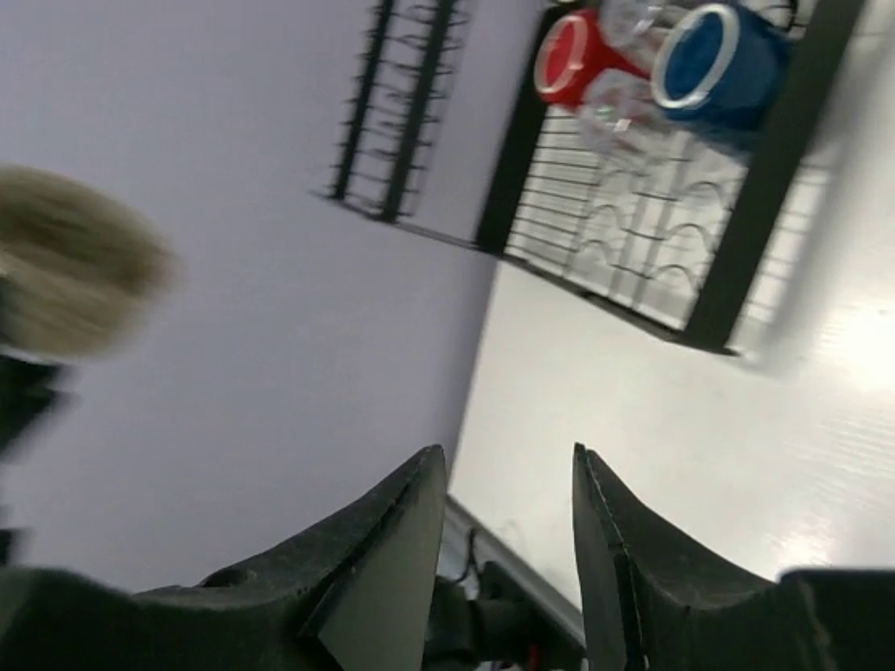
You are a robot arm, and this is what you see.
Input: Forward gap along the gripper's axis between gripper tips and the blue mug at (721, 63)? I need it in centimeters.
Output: 33cm.
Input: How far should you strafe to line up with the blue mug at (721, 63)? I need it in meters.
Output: Right 0.13m.
